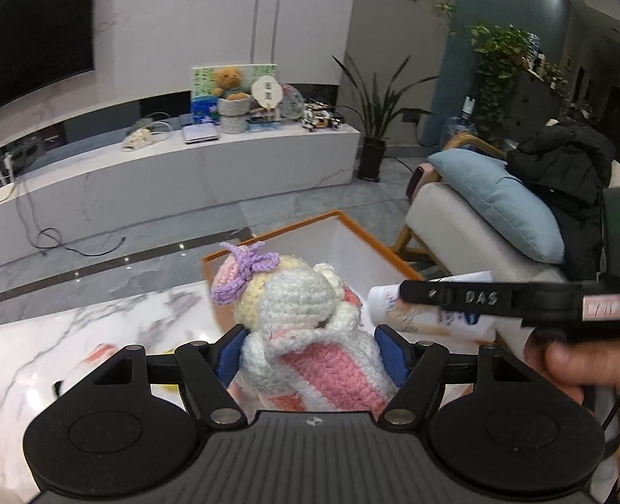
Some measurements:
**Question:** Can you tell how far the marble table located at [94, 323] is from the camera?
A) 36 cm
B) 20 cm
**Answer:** A)

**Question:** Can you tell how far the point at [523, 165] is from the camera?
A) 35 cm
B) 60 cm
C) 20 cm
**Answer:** B)

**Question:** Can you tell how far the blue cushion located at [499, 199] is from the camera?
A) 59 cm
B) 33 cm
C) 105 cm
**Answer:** A)

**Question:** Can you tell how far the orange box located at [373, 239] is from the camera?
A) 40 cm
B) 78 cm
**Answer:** A)

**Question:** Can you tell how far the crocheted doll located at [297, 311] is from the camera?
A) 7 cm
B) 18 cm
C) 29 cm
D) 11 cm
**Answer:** D)

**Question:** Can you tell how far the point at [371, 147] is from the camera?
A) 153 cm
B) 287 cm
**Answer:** A)

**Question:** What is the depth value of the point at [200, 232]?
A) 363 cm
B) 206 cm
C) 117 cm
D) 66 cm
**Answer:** C)

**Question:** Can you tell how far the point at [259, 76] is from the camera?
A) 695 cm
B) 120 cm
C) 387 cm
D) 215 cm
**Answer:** B)

